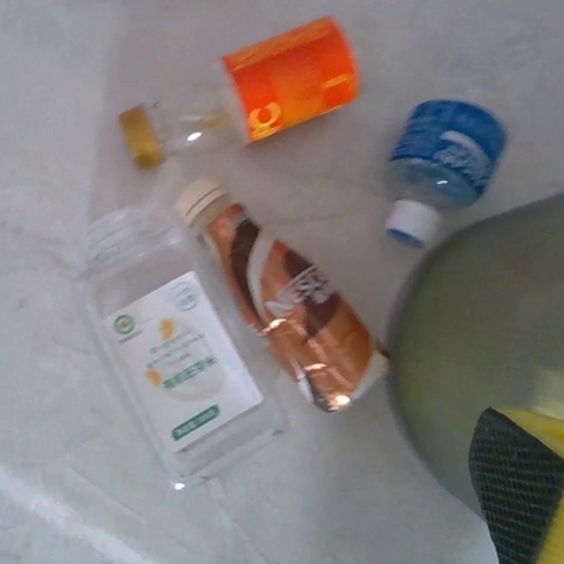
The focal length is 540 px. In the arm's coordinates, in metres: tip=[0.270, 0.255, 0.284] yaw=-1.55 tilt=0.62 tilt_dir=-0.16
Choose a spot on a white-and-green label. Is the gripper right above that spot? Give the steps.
White-and-green label: pixel (181, 367)
Going straight down, the gripper lands at: (168, 357)
Gap right in the picture ≈ 0.008 m
Gap up in the picture ≈ -0.005 m
Picture right, in the arm's axes = (cos(yaw), sin(yaw)) = (cos(-1.55), sin(-1.55)) = (0.021, -1.000)
Picture up, in the arm's axes = (-sin(yaw), cos(yaw)) = (1.000, 0.021)
Move = gap right * picture right + gap up * picture up = 0.008 * (0.021, -1.000) + (-0.005) * (1.000, 0.021) = (-0.005, -0.008) m
Goal = tip + move = (0.270, 0.255) + (-0.005, -0.008) = (0.265, 0.247) m
Distance to move = sqrt((-0.005)^2 + (-0.008)^2) = 0.009 m
Lined up (within 0.02 m)? 0.009 < 0.02, so yes
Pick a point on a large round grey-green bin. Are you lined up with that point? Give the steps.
Large round grey-green bin: pixel (515, 305)
Going straight down, the gripper lands at: (168, 357)
Gap right in the picture ≈ 0.151 m
Gap up in the picture ≈ 0.026 m
Picture right, in the arm's axes = (cos(yaw), sin(yaw)) = (cos(-1.55), sin(-1.55)) = (0.021, -1.000)
Picture up, in the arm's axes = (-sin(yaw), cos(yaw)) = (1.000, 0.021)
Move = gap right * picture right + gap up * picture up = 0.151 * (0.021, -1.000) + 0.026 * (1.000, 0.021) = (0.029, -0.150) m
Goal = tip + move = (0.270, 0.255) + (0.029, -0.150) = (0.299, 0.105) m
Distance to move = sqrt(0.029^2 + (-0.150)^2) = 0.153 m
Lined up (within 0.02 m)? 0.153 >= 0.02, so no
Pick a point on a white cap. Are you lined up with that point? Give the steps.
White cap: pixel (413, 221)
Going straight down, the gripper lands at: (168, 357)
Gap right in the picture ≈ 0.155 m
Gap up in the picture ≈ 0.082 m
Picture right, in the arm's axes = (cos(yaw), sin(yaw)) = (cos(-1.55), sin(-1.55)) = (0.021, -1.000)
Picture up, in the arm's axes = (-sin(yaw), cos(yaw)) = (1.000, 0.021)
Move = gap right * picture right + gap up * picture up = 0.155 * (0.021, -1.000) + 0.082 * (1.000, 0.021) = (0.085, -0.153) m
Goal = tip + move = (0.270, 0.255) + (0.085, -0.153) = (0.355, 0.102) m
Distance to move = sqrt(0.085^2 + (-0.153)^2) = 0.175 m
Lined up (within 0.02 m)? 0.175 >= 0.02, so no
